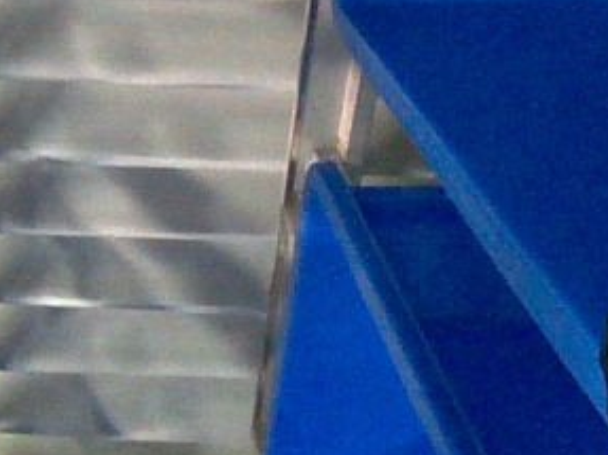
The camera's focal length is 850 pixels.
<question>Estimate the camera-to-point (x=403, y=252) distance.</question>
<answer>Around 49.8 centimeters.</answer>
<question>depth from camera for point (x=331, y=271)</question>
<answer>Around 60.9 centimeters.</answer>
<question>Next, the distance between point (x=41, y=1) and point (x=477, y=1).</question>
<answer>Around 64.8 centimeters.</answer>
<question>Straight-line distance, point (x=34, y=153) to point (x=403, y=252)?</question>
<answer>Around 71.5 centimeters.</answer>
